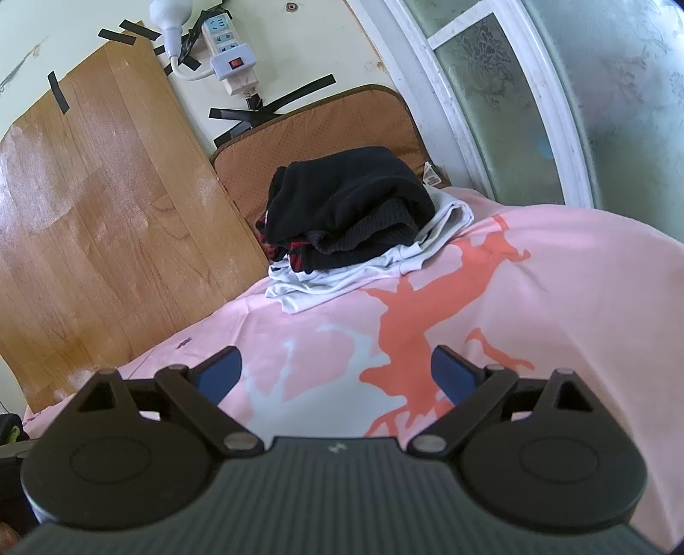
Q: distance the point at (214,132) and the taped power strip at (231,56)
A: roughly 12.2 centimeters
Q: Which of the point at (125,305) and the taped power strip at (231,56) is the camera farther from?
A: The more distant is the point at (125,305).
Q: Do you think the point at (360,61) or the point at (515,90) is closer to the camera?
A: The closer one is the point at (515,90).
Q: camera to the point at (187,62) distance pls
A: Maybe 37.9 centimeters.
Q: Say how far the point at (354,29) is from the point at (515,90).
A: The distance is about 27.3 centimeters.
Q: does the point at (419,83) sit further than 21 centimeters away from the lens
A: Yes
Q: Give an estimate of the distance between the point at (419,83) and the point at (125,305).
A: About 61.5 centimeters.
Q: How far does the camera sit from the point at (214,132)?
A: 41.2 centimeters from the camera.
